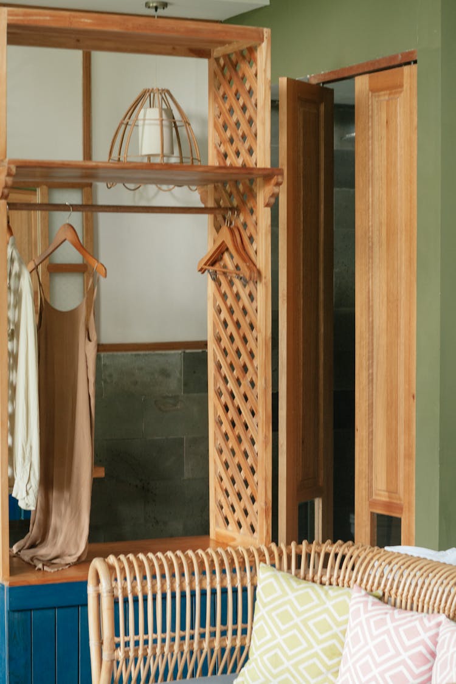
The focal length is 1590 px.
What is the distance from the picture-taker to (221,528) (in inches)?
262

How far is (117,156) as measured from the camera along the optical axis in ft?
30.6

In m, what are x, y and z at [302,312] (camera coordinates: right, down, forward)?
(0.36, -0.14, 7.66)

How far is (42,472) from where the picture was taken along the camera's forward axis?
20.3 ft

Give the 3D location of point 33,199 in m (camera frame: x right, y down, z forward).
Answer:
(-1.11, -0.82, 9.11)

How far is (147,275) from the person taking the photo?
31.2 feet

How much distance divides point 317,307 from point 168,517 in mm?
2370

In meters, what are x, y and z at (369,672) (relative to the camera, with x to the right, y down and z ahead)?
(0.34, 0.80, 3.84)

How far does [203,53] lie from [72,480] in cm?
178

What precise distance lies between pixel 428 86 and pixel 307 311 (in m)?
1.58

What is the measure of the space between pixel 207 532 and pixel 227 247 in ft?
12.9

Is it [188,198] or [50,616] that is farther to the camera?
[188,198]

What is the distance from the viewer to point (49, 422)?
6156 millimetres

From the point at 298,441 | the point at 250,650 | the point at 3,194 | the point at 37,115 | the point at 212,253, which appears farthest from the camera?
the point at 37,115

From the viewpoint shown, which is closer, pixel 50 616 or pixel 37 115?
pixel 50 616

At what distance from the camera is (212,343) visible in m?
6.58

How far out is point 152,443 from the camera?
9.57 metres

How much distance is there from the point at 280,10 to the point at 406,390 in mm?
2487

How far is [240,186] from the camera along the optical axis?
6.43 m

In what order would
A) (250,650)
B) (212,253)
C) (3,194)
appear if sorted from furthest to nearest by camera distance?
1. (212,253)
2. (3,194)
3. (250,650)

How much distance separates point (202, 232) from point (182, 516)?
5.72 ft

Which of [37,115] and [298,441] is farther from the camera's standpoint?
[37,115]

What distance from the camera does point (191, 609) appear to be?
5.94 metres
